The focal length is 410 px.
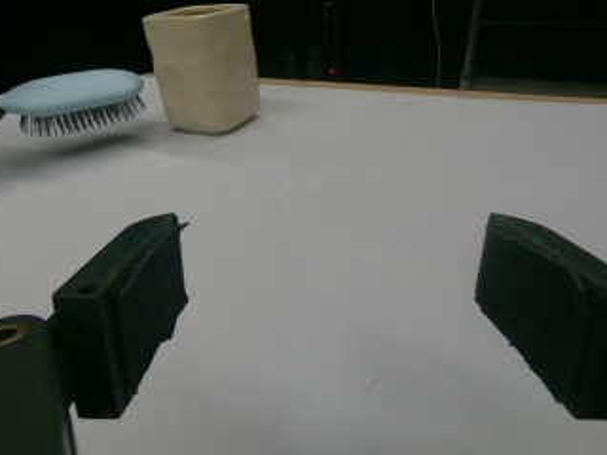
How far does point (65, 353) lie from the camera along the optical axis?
6.5 centimetres

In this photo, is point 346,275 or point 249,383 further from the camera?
point 346,275

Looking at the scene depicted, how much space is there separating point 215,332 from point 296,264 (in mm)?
61

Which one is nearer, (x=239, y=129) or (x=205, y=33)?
(x=205, y=33)

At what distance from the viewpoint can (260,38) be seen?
1811mm

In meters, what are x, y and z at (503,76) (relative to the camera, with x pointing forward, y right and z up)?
(1.561, 0.755, 0.570)

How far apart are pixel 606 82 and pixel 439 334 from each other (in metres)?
1.665

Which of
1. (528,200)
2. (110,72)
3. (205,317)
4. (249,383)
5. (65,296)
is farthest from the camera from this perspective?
(110,72)

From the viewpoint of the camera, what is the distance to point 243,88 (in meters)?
0.404

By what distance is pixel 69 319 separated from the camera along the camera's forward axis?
64 millimetres

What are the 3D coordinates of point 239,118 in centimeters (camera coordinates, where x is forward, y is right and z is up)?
(41.0, -6.4, 10.9)

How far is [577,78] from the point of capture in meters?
1.453

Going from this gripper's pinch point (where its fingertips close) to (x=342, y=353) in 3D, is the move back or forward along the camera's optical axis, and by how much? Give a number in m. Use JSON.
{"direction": "forward", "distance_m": 0.064}

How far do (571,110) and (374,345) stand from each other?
0.356 meters

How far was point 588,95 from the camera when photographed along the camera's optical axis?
1457 millimetres

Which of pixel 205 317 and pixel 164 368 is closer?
pixel 164 368

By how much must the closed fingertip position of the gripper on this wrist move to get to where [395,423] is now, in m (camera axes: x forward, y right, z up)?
(0.037, 0.026, -0.065)

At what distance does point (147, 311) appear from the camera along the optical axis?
7.8cm

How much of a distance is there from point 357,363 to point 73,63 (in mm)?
1473

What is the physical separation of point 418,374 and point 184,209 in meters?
0.193

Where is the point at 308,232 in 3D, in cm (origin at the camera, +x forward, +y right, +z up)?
(25.5, 0.3, -0.3)

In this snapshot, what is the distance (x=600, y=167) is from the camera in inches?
11.78

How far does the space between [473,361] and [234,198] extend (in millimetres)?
192

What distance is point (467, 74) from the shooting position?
1577mm

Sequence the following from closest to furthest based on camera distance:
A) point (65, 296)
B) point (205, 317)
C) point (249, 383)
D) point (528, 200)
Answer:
point (65, 296) < point (249, 383) < point (205, 317) < point (528, 200)

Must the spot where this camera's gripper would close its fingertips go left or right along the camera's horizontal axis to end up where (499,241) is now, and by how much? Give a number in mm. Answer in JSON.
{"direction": "right", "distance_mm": 36}

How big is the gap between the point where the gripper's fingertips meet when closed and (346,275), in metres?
0.109
